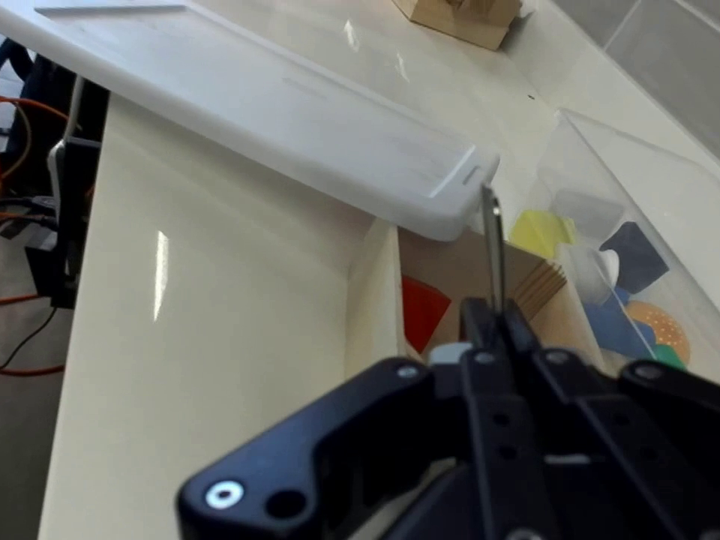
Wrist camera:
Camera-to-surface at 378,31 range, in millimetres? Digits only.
733
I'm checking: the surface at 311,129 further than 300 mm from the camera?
Yes
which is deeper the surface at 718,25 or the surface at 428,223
surface at 718,25
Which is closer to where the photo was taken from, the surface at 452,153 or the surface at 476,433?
surface at 476,433
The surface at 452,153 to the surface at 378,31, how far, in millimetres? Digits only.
386
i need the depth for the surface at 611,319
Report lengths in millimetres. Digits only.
372
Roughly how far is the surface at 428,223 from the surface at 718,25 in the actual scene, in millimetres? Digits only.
568
